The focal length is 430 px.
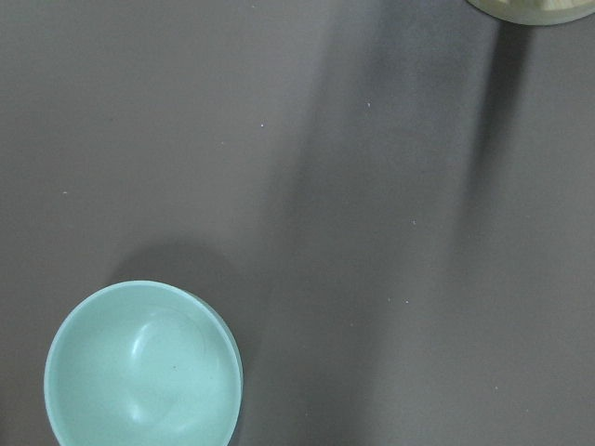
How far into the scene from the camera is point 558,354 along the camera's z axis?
29.1 centimetres

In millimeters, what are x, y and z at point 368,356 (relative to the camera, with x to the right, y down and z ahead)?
(50, 97, 309)

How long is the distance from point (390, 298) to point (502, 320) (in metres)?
0.077

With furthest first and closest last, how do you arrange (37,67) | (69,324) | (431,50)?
1. (37,67)
2. (431,50)
3. (69,324)

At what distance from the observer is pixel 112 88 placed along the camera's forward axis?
1.156ft

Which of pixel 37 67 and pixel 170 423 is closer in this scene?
pixel 170 423

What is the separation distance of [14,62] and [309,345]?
13.53 inches

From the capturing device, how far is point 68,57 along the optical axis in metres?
0.361

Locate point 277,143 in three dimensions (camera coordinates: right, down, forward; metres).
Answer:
(-0.016, -0.060, 0.329)

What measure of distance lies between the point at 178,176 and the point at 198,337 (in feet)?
0.413

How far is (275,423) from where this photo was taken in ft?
1.033

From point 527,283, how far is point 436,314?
65 millimetres

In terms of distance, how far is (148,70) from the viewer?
34.9 centimetres

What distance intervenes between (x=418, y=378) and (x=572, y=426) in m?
0.104

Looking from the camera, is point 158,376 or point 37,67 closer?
point 158,376

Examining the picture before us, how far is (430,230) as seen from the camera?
0.309m

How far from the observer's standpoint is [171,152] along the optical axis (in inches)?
13.43

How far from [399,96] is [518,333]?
188mm

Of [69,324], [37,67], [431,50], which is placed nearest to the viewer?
[69,324]

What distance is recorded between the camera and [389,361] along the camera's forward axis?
1.005ft

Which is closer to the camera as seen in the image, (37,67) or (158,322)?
(158,322)

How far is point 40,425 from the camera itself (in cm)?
34.0

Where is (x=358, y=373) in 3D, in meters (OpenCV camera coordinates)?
(0.043, 0.109, 0.309)
